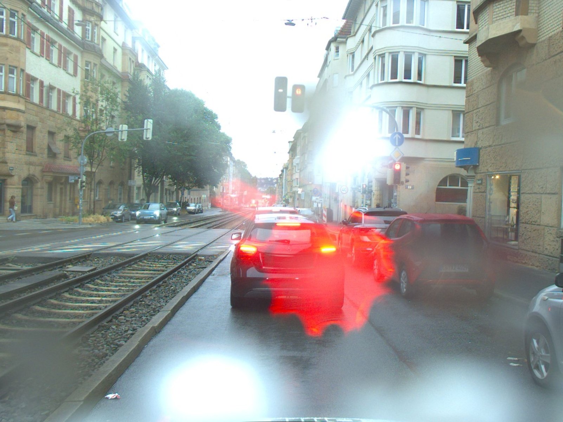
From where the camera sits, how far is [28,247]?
1841 cm

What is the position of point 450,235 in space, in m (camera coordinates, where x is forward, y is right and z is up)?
(10.79, 3.22, -0.44)

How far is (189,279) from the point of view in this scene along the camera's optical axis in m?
12.0

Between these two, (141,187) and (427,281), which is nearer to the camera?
(427,281)

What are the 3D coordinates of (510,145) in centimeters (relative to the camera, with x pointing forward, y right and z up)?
(1645, 667, 181)

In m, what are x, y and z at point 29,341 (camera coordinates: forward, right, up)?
(6.85, -3.03, -1.49)

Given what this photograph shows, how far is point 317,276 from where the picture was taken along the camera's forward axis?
8394 millimetres

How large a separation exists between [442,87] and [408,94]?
7.67ft

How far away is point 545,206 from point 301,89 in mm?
11133

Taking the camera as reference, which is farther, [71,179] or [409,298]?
[71,179]

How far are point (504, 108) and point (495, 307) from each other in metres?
10.00

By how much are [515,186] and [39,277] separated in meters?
12.6

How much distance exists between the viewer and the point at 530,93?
50.0 feet

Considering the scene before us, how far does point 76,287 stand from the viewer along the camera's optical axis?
1088cm

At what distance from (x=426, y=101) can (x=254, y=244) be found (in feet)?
95.4

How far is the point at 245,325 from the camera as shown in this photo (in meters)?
8.20

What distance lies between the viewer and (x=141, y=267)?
1525 cm

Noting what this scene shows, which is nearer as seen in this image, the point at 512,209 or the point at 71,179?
the point at 512,209

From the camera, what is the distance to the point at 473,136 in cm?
1955

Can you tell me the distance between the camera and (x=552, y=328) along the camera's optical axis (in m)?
5.01

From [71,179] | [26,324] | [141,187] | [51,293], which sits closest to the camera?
[26,324]

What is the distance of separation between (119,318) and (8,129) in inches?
1223

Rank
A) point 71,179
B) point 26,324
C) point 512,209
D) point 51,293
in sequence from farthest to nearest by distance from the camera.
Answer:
1. point 71,179
2. point 512,209
3. point 51,293
4. point 26,324
